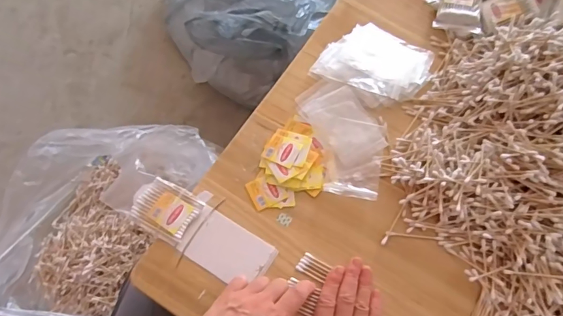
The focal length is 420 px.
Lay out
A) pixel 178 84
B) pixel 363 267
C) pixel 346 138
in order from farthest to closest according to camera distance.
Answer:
pixel 178 84
pixel 346 138
pixel 363 267

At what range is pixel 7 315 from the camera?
71.6 centimetres

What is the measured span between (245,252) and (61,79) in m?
0.956

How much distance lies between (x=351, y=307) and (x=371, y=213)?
0.366 feet

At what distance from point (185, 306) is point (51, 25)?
1128 millimetres

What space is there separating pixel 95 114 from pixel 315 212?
0.849 m

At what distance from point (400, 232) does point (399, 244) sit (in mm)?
14

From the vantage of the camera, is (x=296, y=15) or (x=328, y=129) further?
(x=296, y=15)

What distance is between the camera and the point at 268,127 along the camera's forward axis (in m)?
0.553

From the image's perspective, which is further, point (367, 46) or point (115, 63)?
point (115, 63)

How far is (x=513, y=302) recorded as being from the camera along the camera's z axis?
46.7 centimetres

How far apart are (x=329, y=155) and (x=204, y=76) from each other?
646 mm

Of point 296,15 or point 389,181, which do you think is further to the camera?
point 296,15

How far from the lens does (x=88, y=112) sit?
44.53 inches

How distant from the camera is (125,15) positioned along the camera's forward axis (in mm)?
1259

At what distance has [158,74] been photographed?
1194mm

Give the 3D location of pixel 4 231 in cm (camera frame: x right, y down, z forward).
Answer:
(-55.7, 14.8, 85.0)

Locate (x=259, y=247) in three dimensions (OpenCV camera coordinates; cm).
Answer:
(-2.5, 10.4, 48.9)

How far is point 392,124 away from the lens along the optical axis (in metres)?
0.565

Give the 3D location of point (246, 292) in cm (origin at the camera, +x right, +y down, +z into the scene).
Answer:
(-3.6, 13.9, 43.6)

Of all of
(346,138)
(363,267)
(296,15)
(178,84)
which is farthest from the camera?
(178,84)

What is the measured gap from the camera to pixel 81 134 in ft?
2.815

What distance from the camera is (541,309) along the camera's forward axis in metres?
0.447
